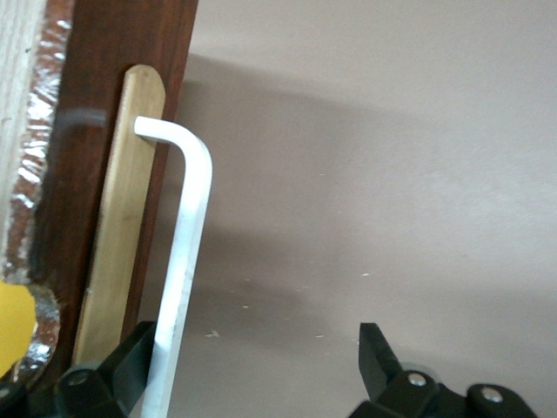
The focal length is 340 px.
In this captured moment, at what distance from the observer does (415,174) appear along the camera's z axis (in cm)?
26.3

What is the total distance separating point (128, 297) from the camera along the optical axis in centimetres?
15.5

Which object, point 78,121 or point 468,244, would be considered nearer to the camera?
point 78,121

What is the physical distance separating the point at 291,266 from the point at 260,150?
99 millimetres

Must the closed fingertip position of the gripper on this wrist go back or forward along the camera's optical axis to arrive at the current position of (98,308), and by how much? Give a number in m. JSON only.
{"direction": "back", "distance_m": 0.031}

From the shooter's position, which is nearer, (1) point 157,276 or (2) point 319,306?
(2) point 319,306

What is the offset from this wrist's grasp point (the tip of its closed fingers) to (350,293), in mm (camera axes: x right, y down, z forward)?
(66, 2, 105)

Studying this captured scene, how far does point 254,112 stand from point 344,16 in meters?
0.10

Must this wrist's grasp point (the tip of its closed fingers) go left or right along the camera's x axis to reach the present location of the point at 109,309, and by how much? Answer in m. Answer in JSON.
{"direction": "left", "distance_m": 0.061}

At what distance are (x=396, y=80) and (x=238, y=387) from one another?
11.17 inches

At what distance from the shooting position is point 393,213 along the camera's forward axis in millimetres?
265

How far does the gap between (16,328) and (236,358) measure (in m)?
0.17

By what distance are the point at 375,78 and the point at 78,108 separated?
8.81 inches

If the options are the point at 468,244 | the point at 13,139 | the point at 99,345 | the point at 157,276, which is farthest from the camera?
the point at 157,276

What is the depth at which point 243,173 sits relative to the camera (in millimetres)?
284

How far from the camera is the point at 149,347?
13.8cm

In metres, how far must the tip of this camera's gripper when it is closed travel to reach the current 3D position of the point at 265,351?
0.13

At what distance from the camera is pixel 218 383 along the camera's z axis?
286 mm

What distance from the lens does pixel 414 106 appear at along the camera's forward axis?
264 mm

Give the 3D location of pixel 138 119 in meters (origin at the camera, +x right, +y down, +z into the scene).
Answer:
(-0.057, -0.037, 0.134)

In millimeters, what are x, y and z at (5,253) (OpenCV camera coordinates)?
(-85, 13, 103)

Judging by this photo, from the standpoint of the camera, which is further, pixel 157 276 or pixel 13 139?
pixel 157 276

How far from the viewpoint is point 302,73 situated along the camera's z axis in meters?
0.28

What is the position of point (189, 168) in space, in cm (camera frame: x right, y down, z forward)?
(-3.5, -1.7, 12.8)

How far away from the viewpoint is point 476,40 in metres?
0.26

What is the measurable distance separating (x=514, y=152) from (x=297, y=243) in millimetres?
180

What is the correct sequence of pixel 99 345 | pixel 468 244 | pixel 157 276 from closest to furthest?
pixel 99 345 → pixel 468 244 → pixel 157 276
